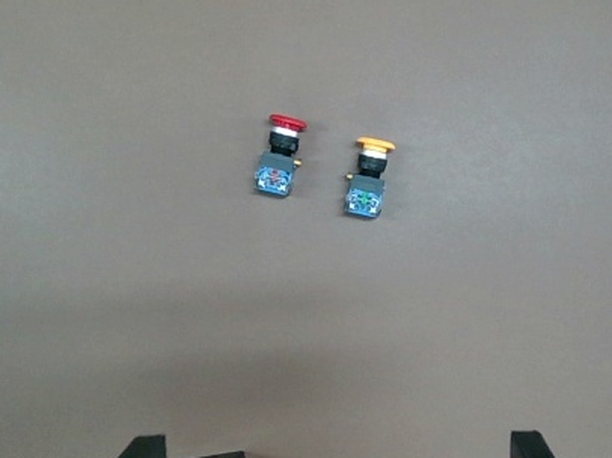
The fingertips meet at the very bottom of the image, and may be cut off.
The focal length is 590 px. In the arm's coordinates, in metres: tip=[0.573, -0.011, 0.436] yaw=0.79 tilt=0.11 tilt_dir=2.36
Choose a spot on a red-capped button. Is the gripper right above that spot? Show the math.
Red-capped button: at (285, 122)
Where the gripper would land: (363, 285)
Gap right in the picture ≈ -0.073 m
Gap up in the picture ≈ 0.164 m
Picture right, in the arm's axes = (cos(yaw), sin(yaw)) = (cos(0.79), sin(0.79)) = (0.704, 0.710)
Picture up, in the arm's axes = (-sin(yaw), cos(yaw)) = (-0.710, 0.704)
Move = gap right × picture right + gap up × picture up = -0.073 × (0.704, 0.710) + 0.164 × (-0.710, 0.704) = (-0.168, 0.064) m
New position = tip + move = (0.573, -0.011) + (-0.168, 0.064) = (0.405, 0.053) m
Length of the move = √((-0.168)² + 0.064²) = 0.180 m
Lined up (within 0.02 m)? 0.180 ≥ 0.02, so no
